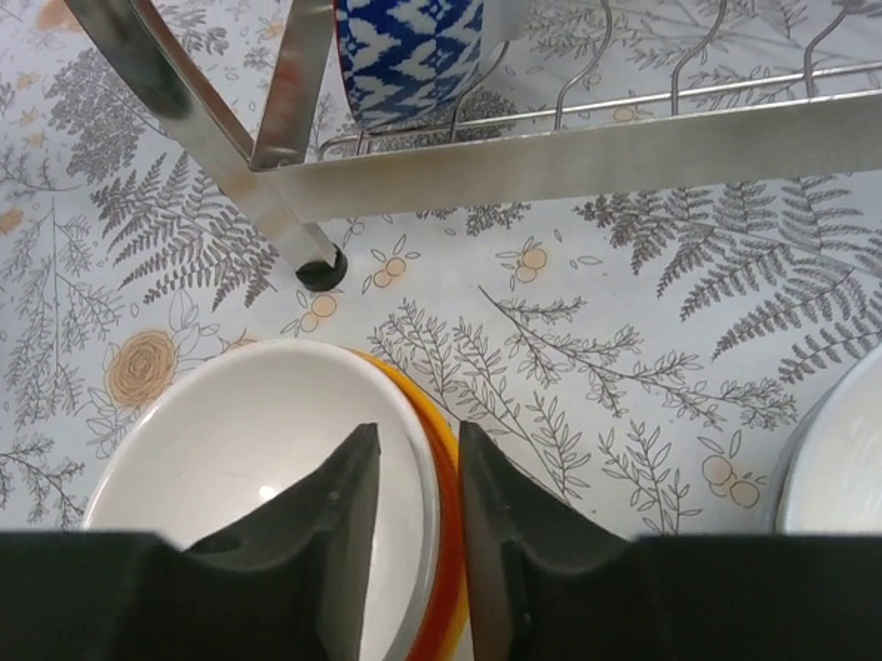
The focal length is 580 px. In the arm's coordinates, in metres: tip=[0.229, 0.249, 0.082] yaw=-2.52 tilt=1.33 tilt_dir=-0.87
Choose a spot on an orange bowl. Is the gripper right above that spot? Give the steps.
Orange bowl: pixel (446, 614)
Going straight down, the gripper lands at: (417, 437)
Offset right in the image ≈ 0.003 m
Offset up in the image ≈ -0.041 m
Image right, in the arm's axes = (cos(yaw), sin(yaw)) = (cos(-2.52), sin(-2.52)) = (-0.813, -0.582)
Image up, in the arm's axes = (-sin(yaw), cos(yaw)) = (0.582, -0.813)
Move = offset right × image right + offset up × image up = 0.003 × (-0.813, -0.582) + (-0.041) × (0.582, -0.813) = (-0.026, 0.032) m
Target = tip + move = (0.229, 0.249) + (-0.026, 0.032) = (0.203, 0.281) m
Length of the move = √((-0.026)² + 0.032²) = 0.041 m
Lined up (within 0.02 m)? 0.041 ≥ 0.02, so no
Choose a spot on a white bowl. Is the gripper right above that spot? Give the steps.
White bowl: pixel (252, 421)
Going straight down, the gripper lands at: (417, 437)
Offset right in the image ≈ -0.066 m
Offset up in the image ≈ 0.019 m
Image right, in the arm's axes = (cos(yaw), sin(yaw)) = (cos(-2.52), sin(-2.52)) = (-0.813, -0.582)
Image up, in the arm's axes = (-sin(yaw), cos(yaw)) = (0.582, -0.813)
Move = offset right × image right + offset up × image up = -0.066 × (-0.813, -0.582) + 0.019 × (0.582, -0.813) = (0.065, 0.023) m
Target = tip + move = (0.229, 0.249) + (0.065, 0.023) = (0.294, 0.272) m
Length of the move = √(0.065² + 0.023²) = 0.069 m
Lined up (within 0.02 m)? 0.069 ≥ 0.02, so no
